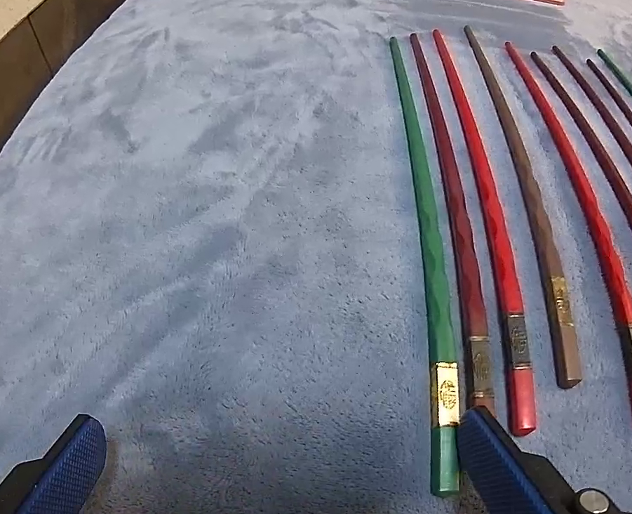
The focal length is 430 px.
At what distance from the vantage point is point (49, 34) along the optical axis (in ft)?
1.018

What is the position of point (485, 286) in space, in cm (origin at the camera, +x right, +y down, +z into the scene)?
(6.0, 1.0, 14.4)

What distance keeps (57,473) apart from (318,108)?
7.12 inches

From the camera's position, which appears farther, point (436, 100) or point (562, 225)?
point (436, 100)

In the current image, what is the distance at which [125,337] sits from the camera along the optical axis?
13.3cm

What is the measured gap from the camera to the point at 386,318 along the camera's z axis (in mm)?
137

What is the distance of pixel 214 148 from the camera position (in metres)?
0.183

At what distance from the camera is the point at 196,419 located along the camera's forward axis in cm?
11.8

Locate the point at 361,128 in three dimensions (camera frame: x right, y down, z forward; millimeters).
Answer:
(21, -58, 189)

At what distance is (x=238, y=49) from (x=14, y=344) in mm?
200

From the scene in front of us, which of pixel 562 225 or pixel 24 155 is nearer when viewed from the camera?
pixel 562 225

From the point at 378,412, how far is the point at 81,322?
0.344 feet

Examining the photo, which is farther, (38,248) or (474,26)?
(474,26)

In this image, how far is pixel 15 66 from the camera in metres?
0.270

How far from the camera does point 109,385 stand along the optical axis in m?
0.123

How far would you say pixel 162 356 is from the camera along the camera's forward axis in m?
0.129

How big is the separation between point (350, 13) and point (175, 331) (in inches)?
9.43

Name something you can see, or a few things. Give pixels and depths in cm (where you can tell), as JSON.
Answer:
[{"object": "dark-red neighbour", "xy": [459, 232], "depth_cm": 15.3}, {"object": "grey plush cloth", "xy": [207, 253], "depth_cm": 15.1}, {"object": "gold band", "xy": [447, 404]}]
